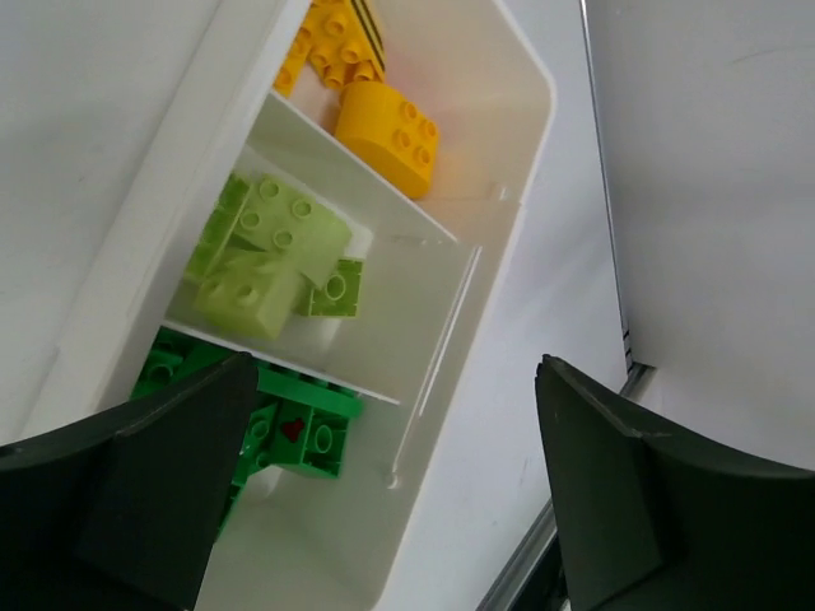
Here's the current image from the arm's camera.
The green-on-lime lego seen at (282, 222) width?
2.9 cm

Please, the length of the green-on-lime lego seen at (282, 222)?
4.7 cm

